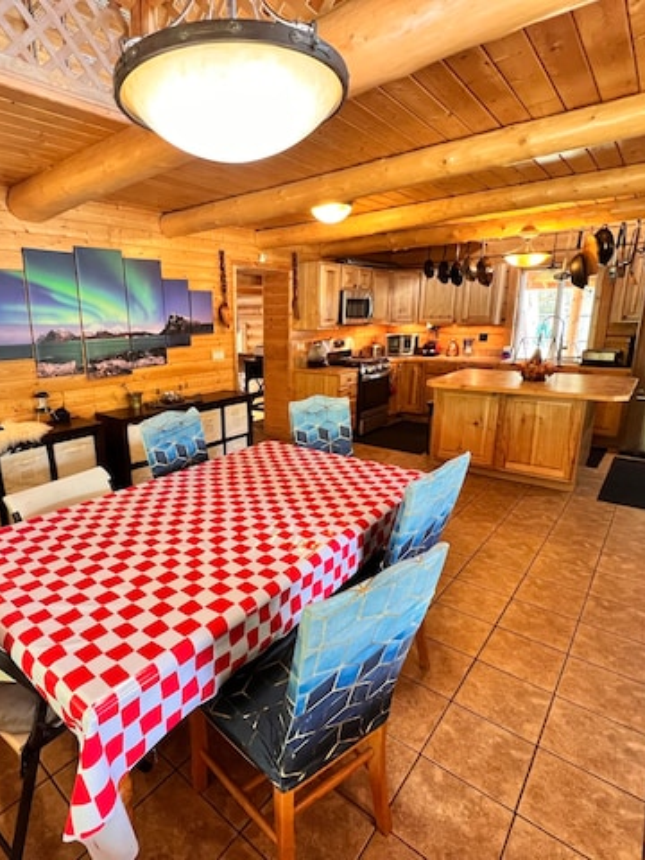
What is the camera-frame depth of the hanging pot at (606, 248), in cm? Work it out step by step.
Edge pixels: (601, 226), (607, 265)
Actual size parallel to the image plane ≈ 29.1 cm
Apparent size = sqrt((607 - 601)^2 + (265 - 226)^2) = 39 px
Focal length ≈ 460 px
Depth = focal length * actual size / apparent size = 460 * 29.1 / 39 = 343.2 cm
